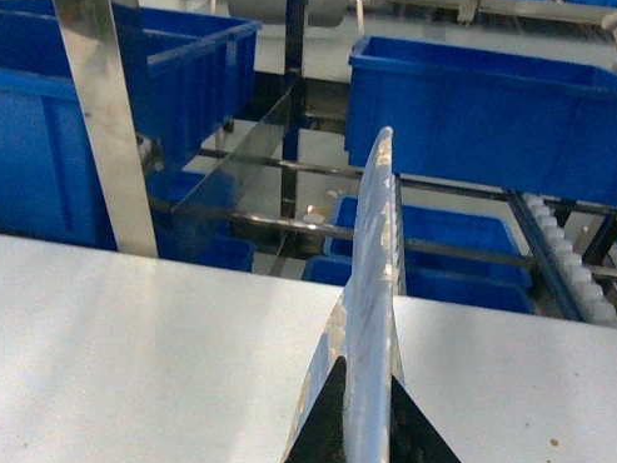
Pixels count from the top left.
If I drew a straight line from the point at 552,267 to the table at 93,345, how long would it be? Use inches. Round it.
21in.
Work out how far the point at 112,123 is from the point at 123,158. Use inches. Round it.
1in.
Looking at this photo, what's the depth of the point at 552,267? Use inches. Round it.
25in.
